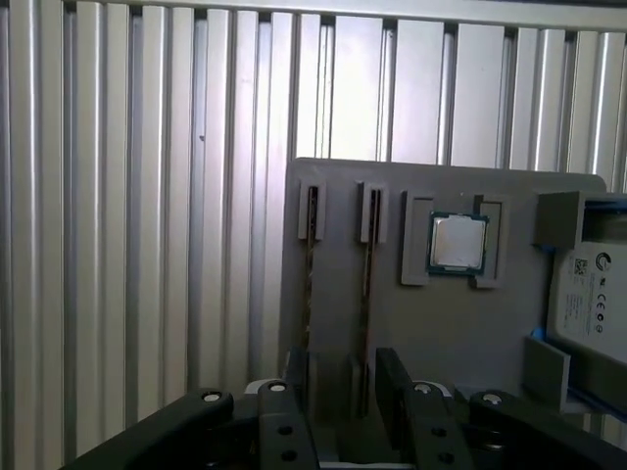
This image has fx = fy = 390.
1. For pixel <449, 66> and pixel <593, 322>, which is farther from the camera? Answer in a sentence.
I think pixel <449, 66>.
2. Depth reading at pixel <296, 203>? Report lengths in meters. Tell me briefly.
Depth: 0.241 meters.
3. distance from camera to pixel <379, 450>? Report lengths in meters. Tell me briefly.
Estimated at 0.253 meters.
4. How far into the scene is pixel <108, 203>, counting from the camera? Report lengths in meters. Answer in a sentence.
It's about 0.243 meters away.
